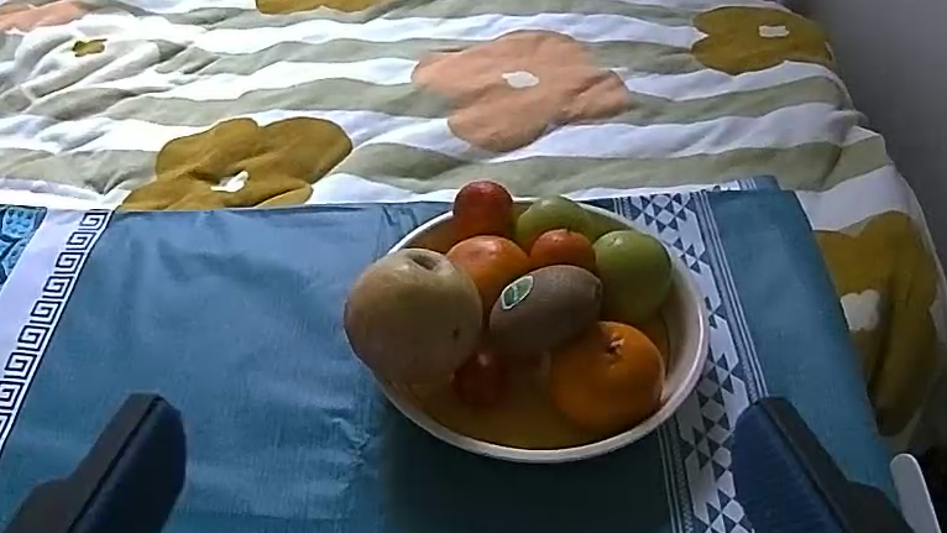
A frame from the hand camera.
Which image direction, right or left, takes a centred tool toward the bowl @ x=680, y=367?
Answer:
Right.
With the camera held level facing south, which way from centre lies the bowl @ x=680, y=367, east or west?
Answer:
West.
